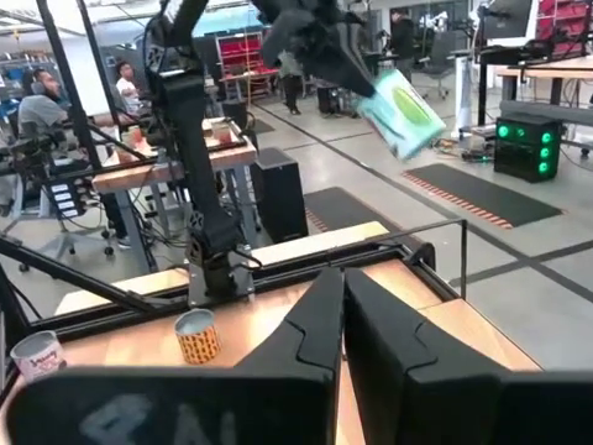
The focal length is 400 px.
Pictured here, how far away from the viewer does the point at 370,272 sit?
0.80 meters

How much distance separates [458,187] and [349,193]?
966 millimetres

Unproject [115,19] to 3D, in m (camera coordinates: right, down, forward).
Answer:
(-1.788, -2.009, 3.934)

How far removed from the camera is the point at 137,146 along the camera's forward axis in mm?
2271

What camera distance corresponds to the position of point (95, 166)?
199.2 centimetres

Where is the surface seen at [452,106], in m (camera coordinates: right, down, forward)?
(2.078, -1.534, 5.260)

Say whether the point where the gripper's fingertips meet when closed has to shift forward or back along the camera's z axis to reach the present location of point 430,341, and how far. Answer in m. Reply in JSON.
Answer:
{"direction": "back", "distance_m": 0.044}

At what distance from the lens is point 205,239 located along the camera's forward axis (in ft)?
2.35

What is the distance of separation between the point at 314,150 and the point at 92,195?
328.7cm

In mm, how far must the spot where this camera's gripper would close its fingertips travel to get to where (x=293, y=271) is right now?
732

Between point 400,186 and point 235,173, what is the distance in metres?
1.95

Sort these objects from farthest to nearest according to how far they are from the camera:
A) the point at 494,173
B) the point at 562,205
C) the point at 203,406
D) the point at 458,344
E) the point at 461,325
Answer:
the point at 494,173 → the point at 562,205 → the point at 461,325 → the point at 458,344 → the point at 203,406

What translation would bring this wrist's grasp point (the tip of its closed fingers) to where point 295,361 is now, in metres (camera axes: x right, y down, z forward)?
(-0.012, 0.003, -0.050)

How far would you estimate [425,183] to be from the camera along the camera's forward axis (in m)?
3.69

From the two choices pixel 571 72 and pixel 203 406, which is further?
pixel 571 72

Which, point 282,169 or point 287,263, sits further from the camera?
point 282,169

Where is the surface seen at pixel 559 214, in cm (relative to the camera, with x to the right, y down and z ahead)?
(183.2, -5.6, 274.5)

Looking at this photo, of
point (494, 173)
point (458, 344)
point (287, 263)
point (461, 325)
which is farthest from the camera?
point (494, 173)

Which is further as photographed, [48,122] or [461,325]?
[48,122]

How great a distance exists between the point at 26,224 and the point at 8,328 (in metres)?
3.46

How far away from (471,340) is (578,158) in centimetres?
392.3

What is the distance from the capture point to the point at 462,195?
3286mm

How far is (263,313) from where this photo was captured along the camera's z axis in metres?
0.73

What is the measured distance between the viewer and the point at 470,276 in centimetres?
223.7

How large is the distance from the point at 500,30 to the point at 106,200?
148.29 inches

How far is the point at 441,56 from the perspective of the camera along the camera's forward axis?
4873 mm

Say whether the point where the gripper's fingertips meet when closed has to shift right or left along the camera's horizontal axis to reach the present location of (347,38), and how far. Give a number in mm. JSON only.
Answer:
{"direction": "right", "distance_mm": 42}
